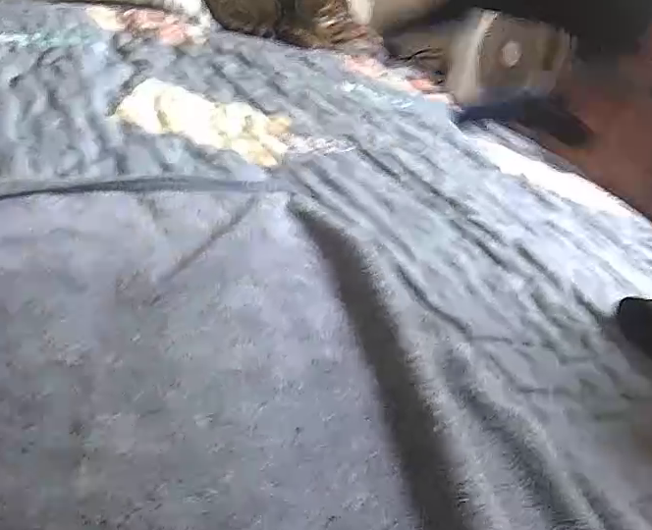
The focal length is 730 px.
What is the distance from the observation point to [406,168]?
821 mm

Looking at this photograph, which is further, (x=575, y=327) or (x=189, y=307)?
(x=575, y=327)

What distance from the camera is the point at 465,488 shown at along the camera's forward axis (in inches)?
13.01

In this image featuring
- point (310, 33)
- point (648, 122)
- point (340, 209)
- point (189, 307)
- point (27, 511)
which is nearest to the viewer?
point (27, 511)

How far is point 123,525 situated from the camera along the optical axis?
24.0cm

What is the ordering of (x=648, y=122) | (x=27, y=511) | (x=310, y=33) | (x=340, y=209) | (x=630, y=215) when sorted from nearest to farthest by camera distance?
(x=27, y=511) < (x=648, y=122) < (x=340, y=209) < (x=630, y=215) < (x=310, y=33)

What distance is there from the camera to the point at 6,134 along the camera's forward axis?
586mm

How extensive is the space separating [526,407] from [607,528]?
0.336 ft

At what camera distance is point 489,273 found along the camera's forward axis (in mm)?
619

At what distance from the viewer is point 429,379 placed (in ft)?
1.307

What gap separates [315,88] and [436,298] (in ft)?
2.027

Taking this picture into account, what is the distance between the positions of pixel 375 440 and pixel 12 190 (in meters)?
0.297

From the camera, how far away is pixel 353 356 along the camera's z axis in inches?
16.07

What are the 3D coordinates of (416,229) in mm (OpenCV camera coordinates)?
(83, -34, 662)

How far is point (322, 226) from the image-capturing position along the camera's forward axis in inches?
22.41

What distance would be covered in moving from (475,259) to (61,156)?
363 mm

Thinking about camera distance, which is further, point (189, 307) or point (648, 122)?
point (189, 307)

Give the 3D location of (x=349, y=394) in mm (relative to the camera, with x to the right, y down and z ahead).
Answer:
(12, 65, 373)

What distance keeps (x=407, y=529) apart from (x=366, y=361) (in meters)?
0.131

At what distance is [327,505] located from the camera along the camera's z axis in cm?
28.9

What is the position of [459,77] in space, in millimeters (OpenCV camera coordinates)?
(350, -482, 1815)

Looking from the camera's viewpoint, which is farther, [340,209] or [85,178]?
[340,209]

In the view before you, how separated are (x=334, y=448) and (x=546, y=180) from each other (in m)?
0.810
